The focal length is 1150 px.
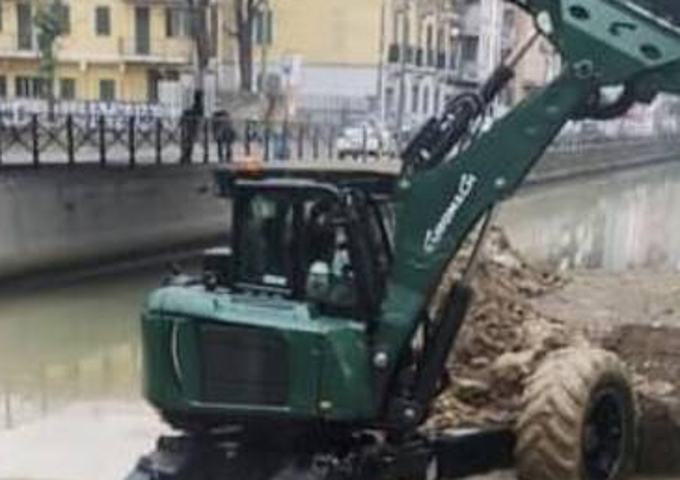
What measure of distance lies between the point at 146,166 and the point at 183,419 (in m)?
17.9

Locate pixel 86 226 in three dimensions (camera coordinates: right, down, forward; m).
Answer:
(-4.94, -0.27, 22.33)

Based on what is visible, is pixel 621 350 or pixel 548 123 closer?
pixel 548 123

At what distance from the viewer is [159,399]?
7.36 m

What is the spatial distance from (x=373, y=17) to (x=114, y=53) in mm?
13561

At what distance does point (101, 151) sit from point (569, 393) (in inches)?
725

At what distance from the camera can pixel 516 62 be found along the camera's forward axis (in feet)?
24.7

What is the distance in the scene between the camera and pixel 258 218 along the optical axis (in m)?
7.20

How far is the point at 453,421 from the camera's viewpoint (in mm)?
9409

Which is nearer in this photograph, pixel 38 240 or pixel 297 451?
pixel 297 451

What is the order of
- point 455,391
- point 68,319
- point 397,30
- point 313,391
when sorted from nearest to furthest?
point 313,391 < point 455,391 < point 68,319 < point 397,30

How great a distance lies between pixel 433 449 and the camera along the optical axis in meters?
7.84

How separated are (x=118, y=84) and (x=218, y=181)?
50.2 metres

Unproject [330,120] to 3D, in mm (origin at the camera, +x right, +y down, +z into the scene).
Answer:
(-329, -4231, 40449)

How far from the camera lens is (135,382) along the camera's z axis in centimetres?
1405

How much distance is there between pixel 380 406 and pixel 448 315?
0.73 m

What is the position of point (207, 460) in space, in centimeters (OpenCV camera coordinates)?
(-87, 146, 762)

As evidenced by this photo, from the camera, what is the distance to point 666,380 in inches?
427

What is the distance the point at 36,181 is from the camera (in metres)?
21.0

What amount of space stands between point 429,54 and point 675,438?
158ft

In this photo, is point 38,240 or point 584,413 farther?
point 38,240

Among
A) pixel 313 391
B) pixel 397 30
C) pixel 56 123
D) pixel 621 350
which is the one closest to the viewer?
pixel 313 391

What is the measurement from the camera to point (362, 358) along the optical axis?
286 inches
